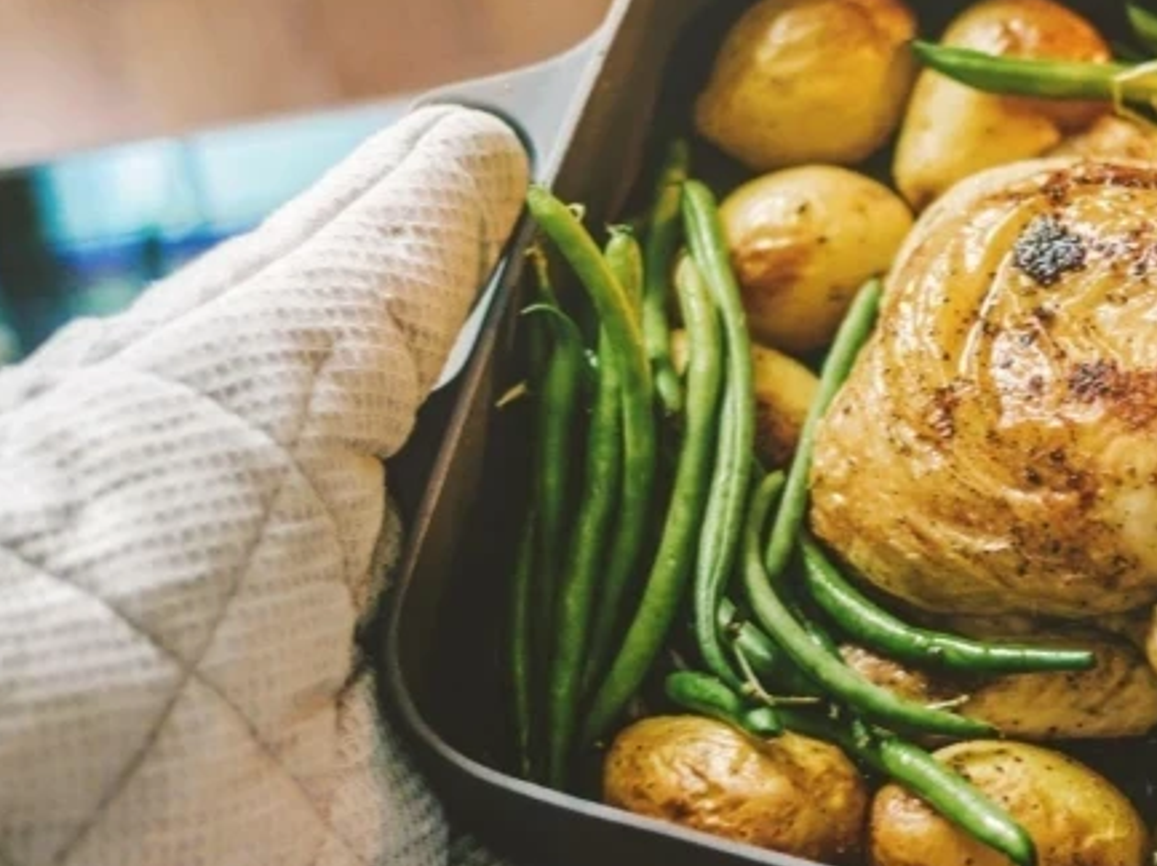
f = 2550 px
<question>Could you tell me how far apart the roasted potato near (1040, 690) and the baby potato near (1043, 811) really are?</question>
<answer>3.2 centimetres</answer>
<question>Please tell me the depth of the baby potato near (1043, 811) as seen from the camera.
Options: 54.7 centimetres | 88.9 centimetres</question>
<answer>54.7 centimetres</answer>
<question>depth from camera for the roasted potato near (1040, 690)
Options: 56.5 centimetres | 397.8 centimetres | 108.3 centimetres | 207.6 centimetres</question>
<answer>56.5 centimetres</answer>
